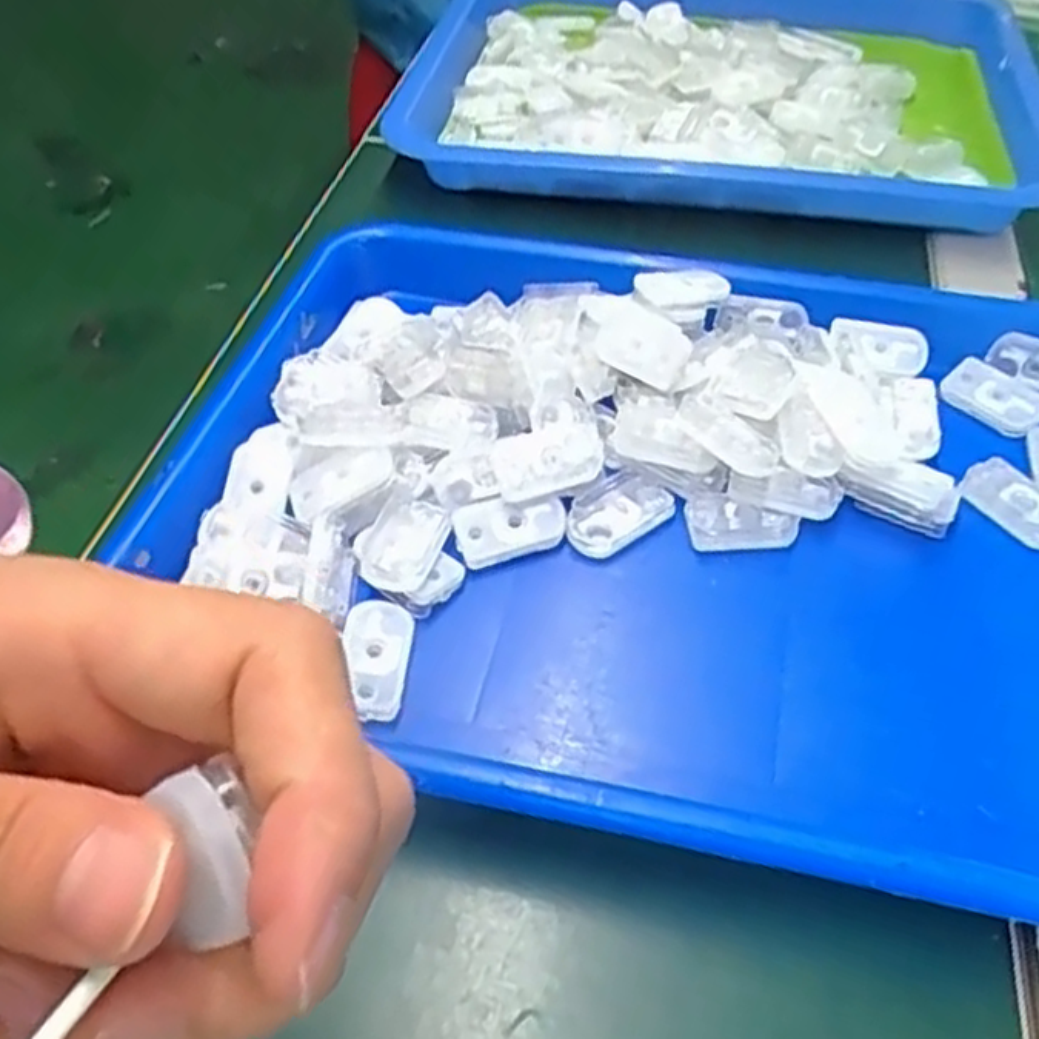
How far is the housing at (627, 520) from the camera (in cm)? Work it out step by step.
Opposite edges: (568, 543), (660, 484)
Real size ≈ 3.7 cm
Size in the image = √((660 − 568)² + (543 − 484)²) = 109 px
Focal length ≈ 1000 px
Depth = focal length × real size / size in the image = 1000 × 3.7 / 109 = 33.9 cm
